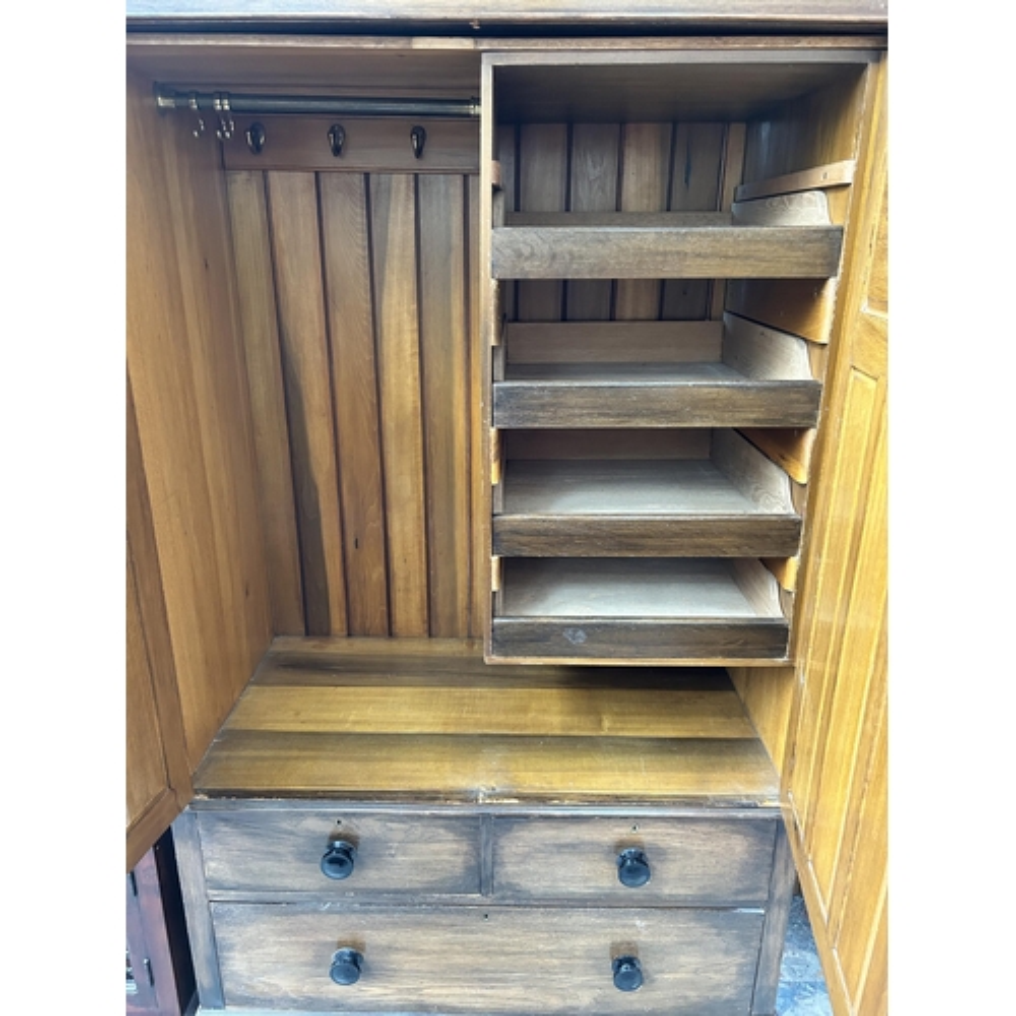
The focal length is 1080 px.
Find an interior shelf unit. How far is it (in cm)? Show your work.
Pixel: (647, 376)
Edge pixels: (647, 59), (647, 663)
Span in pixels = 663 - 59 = 604 px
Actual span ~ 104.0 cm
Distance from the camera = focal length * actual span / span in pixels = 1080 * 104.0 / 604 = 186.0 cm
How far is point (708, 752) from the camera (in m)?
1.98
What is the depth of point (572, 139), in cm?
200.7
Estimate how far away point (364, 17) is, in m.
1.56
